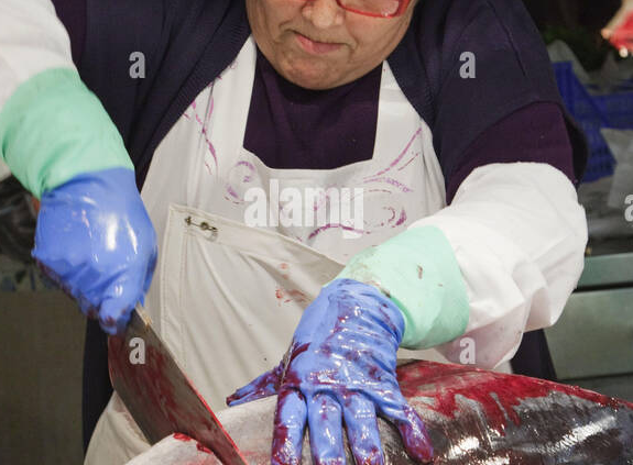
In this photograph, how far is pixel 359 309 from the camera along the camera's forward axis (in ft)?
5.21

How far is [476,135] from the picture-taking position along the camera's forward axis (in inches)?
76.8

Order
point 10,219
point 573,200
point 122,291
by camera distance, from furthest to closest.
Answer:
point 10,219 > point 573,200 > point 122,291

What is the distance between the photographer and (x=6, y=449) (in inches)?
158

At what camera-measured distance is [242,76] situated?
203 cm

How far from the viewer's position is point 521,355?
2148mm

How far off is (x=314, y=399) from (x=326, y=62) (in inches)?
21.2

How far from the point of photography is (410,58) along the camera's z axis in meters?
2.03

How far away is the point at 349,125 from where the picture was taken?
2.02m

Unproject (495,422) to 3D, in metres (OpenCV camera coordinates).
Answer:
(0.19, 0.21, 1.68)

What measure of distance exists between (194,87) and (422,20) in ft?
1.04

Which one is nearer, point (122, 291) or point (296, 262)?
point (122, 291)

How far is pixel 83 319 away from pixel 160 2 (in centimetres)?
191

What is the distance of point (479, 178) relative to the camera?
1878 mm

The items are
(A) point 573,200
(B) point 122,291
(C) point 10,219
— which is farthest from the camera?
(C) point 10,219

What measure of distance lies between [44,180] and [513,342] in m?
0.57

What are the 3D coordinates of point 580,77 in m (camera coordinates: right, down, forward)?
(0.66, -0.39, 3.90)

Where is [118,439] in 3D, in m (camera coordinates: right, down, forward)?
(-0.26, 0.27, 2.03)

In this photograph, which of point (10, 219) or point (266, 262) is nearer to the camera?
point (266, 262)

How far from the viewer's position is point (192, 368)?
6.84ft

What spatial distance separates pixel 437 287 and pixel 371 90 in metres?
0.44

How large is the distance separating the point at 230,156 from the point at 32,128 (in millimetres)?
374
